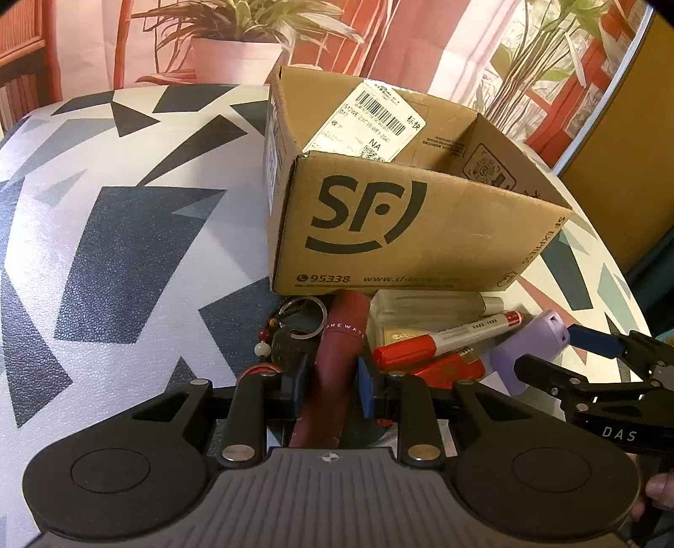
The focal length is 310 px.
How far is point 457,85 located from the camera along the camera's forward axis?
45.3 cm

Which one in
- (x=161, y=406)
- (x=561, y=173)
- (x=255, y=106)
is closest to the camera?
(x=161, y=406)

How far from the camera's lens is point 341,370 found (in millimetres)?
152

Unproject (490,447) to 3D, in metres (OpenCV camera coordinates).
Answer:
(0.036, 0.036, 0.057)

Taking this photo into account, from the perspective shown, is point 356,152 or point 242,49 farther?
point 242,49

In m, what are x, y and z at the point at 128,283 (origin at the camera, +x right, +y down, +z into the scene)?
(-0.133, -0.001, 0.178)

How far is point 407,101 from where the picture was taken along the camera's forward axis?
9.36 inches

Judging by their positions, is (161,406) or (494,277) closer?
(161,406)

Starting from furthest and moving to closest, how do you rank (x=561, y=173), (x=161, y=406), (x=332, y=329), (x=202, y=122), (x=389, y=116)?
(x=561, y=173), (x=202, y=122), (x=389, y=116), (x=332, y=329), (x=161, y=406)

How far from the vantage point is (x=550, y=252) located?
12.84 inches

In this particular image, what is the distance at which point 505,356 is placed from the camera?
0.191 metres

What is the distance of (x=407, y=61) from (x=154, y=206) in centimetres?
45.1

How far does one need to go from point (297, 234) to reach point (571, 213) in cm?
19.6

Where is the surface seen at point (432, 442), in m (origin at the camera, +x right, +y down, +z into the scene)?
(0.023, 0.036, 0.063)

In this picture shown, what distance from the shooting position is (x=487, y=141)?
253mm

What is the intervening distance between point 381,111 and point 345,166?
161 millimetres

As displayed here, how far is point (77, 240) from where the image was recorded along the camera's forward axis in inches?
7.23

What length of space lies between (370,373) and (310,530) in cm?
8.3

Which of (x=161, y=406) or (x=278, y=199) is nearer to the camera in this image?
(x=161, y=406)

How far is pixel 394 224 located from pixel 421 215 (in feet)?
0.049

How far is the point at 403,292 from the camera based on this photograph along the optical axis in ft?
0.678

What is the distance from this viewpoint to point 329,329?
17.3cm
